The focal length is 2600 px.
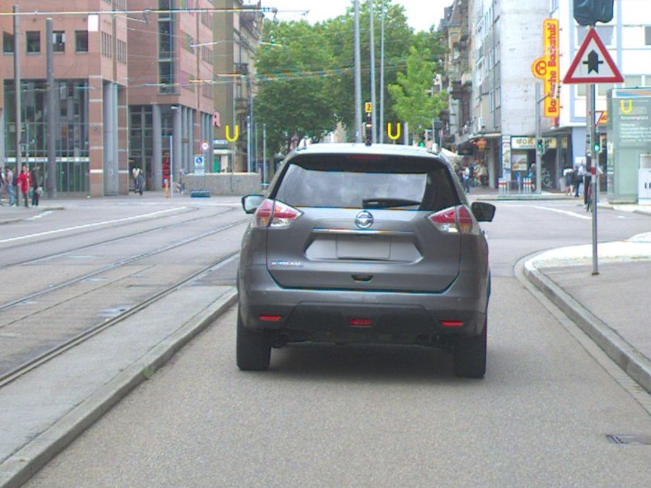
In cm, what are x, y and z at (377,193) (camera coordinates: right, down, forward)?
(36, -34, 1768)

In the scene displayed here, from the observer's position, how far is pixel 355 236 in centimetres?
1762

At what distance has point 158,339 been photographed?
19.3m

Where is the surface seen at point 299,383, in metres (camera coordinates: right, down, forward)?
(-0.17, 0.90, 16.95)

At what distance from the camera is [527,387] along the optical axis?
1710 centimetres

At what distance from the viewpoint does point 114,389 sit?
1525 centimetres

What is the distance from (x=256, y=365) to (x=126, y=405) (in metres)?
3.20

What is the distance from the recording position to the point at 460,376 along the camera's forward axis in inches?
706

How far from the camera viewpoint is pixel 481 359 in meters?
18.3

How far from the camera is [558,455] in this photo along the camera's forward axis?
1322 centimetres

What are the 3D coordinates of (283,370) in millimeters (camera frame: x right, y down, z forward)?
(-289, 849, 17653)

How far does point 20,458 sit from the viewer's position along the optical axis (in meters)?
11.8

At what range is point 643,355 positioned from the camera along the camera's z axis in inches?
804

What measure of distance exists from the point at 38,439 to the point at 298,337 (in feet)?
20.2
